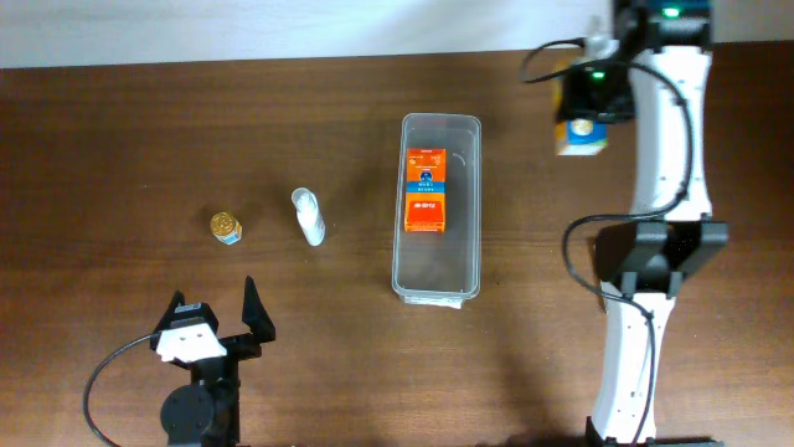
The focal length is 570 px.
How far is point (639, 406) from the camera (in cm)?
66.5
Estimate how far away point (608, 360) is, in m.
0.694
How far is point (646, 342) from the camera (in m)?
0.645
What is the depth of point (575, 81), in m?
0.757
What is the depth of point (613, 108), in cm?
75.4
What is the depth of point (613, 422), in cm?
67.4
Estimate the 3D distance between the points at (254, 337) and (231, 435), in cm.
12.7
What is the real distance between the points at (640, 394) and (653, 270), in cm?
15.4
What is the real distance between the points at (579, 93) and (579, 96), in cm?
0.4
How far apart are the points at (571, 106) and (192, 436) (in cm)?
60.4
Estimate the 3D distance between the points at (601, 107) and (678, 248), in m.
0.229
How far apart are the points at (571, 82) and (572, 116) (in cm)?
4.6
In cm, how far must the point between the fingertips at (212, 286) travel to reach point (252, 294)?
5.8
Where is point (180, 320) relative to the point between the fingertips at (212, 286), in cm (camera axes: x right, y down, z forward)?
-4.3, 4.7, -0.3
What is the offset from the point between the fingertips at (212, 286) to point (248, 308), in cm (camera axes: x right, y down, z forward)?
6.3, 2.2, -5.4
